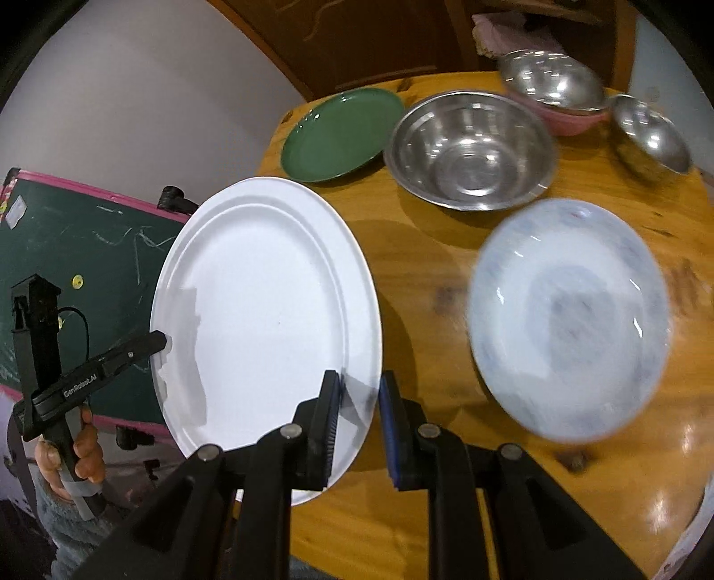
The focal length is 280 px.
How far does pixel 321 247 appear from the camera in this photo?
4.97 inches

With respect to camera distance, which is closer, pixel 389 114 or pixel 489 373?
pixel 489 373

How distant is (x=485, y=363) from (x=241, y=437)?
172 mm

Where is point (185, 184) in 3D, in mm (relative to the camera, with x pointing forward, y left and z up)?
(730, 592, 421)

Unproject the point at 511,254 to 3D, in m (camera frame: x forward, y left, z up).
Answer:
(0.181, -0.116, 0.040)

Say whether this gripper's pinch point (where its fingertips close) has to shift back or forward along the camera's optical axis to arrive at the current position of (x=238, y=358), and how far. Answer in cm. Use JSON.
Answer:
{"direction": "forward", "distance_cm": 3.8}

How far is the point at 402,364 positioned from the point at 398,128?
214 millimetres

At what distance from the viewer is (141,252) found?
0.448 m

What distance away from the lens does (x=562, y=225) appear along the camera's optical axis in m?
0.165

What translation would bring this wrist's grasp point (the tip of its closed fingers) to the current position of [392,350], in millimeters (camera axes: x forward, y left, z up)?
(92, -27, 1)

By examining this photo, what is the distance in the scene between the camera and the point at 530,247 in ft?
0.582

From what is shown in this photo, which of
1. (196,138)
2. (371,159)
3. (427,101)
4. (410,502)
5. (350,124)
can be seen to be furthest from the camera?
(196,138)

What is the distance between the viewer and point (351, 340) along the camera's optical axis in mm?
115

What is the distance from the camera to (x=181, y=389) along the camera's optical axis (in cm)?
19.2

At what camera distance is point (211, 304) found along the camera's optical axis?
0.606ft

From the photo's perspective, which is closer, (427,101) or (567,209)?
(567,209)

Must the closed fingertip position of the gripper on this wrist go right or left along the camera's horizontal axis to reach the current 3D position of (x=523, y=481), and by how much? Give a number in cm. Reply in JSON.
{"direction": "right", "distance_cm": 4.1}

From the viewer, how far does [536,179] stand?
15.7 centimetres

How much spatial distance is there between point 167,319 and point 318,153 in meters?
0.266

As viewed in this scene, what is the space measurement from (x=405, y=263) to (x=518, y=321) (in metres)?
0.107

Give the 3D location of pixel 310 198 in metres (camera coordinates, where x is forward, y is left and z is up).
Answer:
(0.128, 0.024, 0.054)

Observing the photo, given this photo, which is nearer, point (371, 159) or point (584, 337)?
point (584, 337)

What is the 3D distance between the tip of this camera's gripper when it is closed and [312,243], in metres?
0.073

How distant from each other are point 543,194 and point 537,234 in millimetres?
55

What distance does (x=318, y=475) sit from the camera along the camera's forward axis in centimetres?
6.0

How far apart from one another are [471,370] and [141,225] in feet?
2.159

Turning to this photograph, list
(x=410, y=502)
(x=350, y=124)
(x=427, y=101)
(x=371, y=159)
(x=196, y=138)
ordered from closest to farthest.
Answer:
1. (x=410, y=502)
2. (x=427, y=101)
3. (x=371, y=159)
4. (x=350, y=124)
5. (x=196, y=138)
